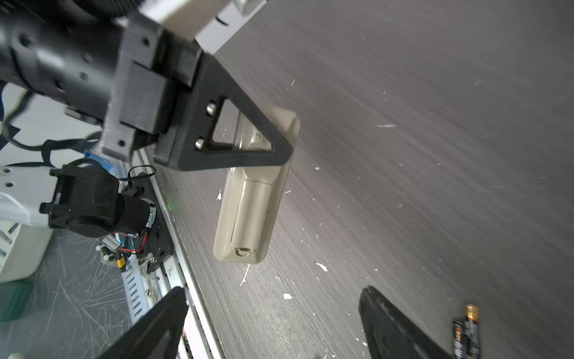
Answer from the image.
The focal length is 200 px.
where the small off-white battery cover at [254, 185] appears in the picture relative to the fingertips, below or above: above
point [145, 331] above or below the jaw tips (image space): below
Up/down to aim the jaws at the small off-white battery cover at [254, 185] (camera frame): up
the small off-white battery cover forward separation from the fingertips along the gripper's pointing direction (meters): 0.078
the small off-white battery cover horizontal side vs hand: left
